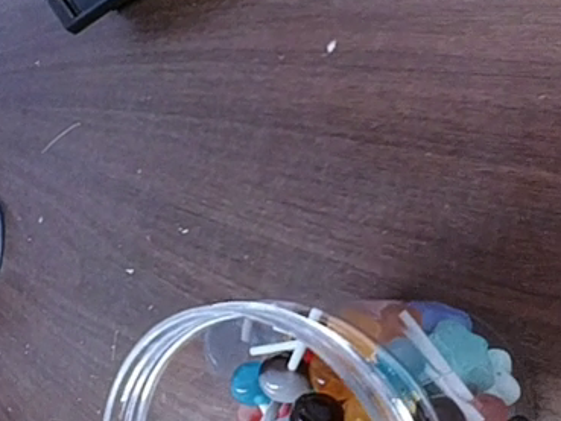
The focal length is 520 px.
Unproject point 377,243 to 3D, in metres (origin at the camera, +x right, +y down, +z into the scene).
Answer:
(0.036, 0.012, 0.188)

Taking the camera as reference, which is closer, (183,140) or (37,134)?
(183,140)

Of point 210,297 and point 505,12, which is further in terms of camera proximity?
point 210,297

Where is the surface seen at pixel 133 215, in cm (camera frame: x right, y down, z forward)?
(-8.2, 0.3, 28.0)

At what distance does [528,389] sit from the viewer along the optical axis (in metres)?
0.147

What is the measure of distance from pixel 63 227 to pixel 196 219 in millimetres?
133

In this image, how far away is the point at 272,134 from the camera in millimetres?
228

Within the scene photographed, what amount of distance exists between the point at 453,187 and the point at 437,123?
2.5 cm

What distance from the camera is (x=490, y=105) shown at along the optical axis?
169 millimetres

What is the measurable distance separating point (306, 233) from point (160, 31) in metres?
0.170

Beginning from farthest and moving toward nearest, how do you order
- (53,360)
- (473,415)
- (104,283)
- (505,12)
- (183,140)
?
(53,360), (104,283), (183,140), (505,12), (473,415)

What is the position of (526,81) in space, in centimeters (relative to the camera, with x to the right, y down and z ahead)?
(8.6, -4.4, 16.2)

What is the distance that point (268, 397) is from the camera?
5.50 inches

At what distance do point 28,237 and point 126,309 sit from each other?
0.468 feet

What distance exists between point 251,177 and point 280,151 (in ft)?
0.062

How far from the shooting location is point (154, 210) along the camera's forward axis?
0.885 feet

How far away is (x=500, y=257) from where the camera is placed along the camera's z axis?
160 millimetres

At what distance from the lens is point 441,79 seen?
0.596ft

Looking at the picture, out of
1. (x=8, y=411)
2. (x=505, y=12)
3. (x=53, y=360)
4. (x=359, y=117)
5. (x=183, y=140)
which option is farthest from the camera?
(x=8, y=411)

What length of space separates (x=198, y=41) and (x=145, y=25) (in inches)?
2.38

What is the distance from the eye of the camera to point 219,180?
0.243 meters

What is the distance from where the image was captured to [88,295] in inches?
11.66

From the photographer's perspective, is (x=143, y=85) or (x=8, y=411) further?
(x=8, y=411)
